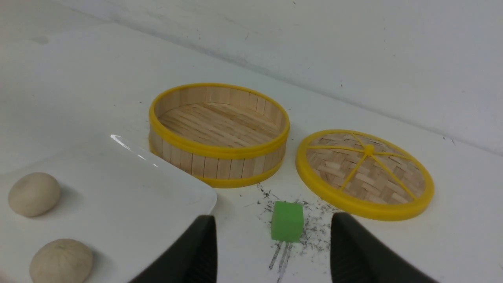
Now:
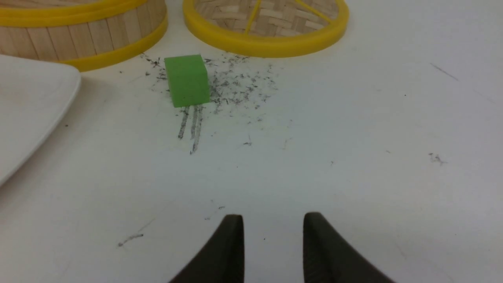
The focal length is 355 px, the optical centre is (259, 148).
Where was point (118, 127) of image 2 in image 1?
[229, 244]
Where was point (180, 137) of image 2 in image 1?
[270, 268]
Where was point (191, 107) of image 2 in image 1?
[284, 242]
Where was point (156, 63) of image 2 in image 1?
[267, 194]
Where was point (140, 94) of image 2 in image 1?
[249, 219]
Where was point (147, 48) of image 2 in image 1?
[263, 180]
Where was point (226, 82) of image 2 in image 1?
[315, 228]
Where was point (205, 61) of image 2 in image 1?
[303, 204]
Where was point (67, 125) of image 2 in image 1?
hidden
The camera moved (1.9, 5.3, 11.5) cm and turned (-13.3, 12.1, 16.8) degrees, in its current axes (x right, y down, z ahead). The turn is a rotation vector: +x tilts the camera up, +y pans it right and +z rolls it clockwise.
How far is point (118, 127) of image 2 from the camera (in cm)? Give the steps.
Match in image 1: (229, 244)
Lens distortion: small
Corrected for the turn = (229, 244) rotated by (13.3, -12.1, -16.8) degrees = (172, 177)
Shift in x = 172 - 118 = 54 px
Pixels from centre = 172 - 259 = -87 px
Depth = (focal length * move right - pixels from centre * move ahead) / shift = (355 * 1.9 - (-87) * 11.5) / 54 = (674.5 - (-1000.5)) / 54 = 1675 / 54 = 31.0 cm
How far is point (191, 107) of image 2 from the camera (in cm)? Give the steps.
Match in image 1: (284, 242)
Lens distortion: small
Corrected for the turn = (284, 242) rotated by (13.3, -12.1, -16.8) degrees = (223, 158)
Shift in y = 158 - 107 = 51 px
Pixels from centre = 158 - 148 = 10 px
Depth = (focal length * move down - pixels from centre * move ahead) / shift = (355 * 5.3 - 10 * 11.5) / 51 = (1881.5 - 115) / 51 = 1766.5 / 51 = 34.6 cm
